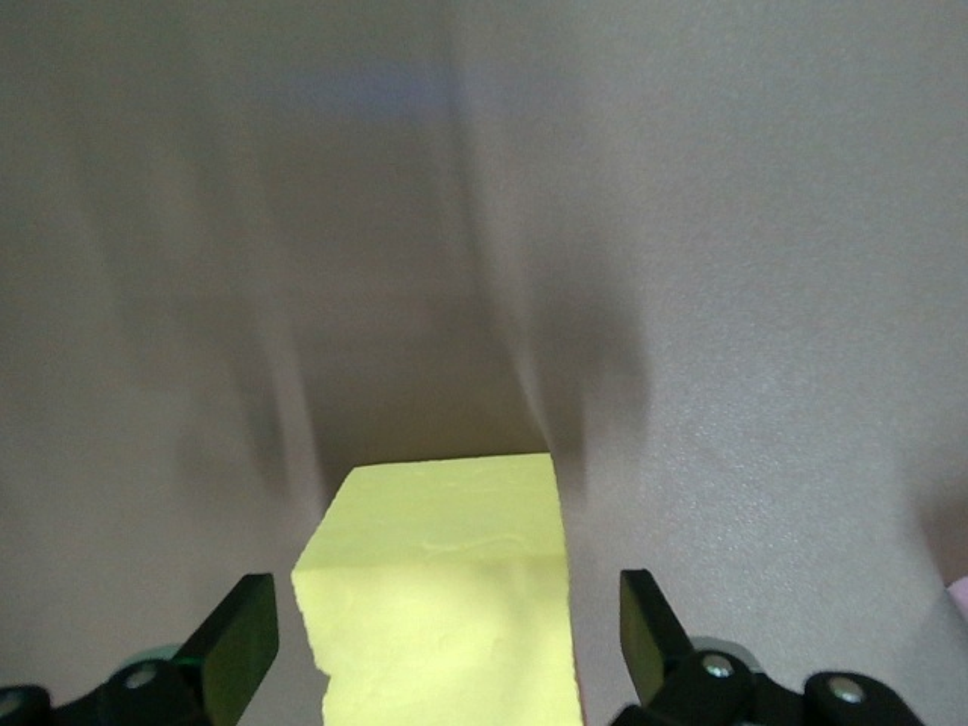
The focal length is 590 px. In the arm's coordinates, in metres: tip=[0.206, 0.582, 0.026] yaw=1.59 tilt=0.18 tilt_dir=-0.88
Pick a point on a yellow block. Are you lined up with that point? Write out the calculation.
Yellow block: at (431, 570)
Spot straight below the gripper: (448, 578)
Offset right in the picture: about 0.003 m
Offset up in the picture: about 0.024 m
Picture right, in the arm's axes = (cos(yaw), sin(yaw)) = (cos(1.59), sin(1.59)) = (-0.019, 1.000)
Picture up, in the arm's axes = (-sin(yaw), cos(yaw)) = (-1.000, -0.019)
Move = offset right * picture right + offset up * picture up = 0.003 * (-0.019, 1.000) + 0.024 * (-1.000, -0.019) = (-0.024, 0.003) m
Goal = tip + move = (0.206, 0.582) + (-0.024, 0.003) = (0.182, 0.585) m
Length of the move = sqrt((-0.024)^2 + 0.003^2) = 0.024 m
Lined up (within 0.02 m)? 0.024 >= 0.02, so no
